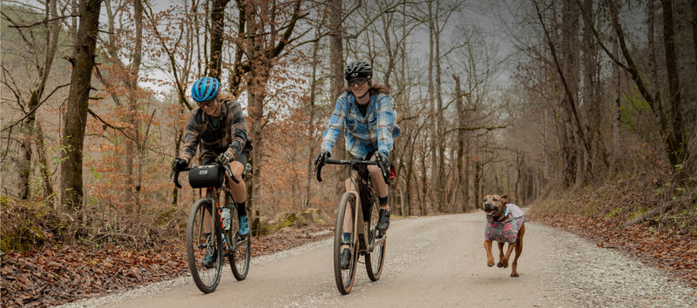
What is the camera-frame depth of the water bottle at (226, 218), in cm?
478.5
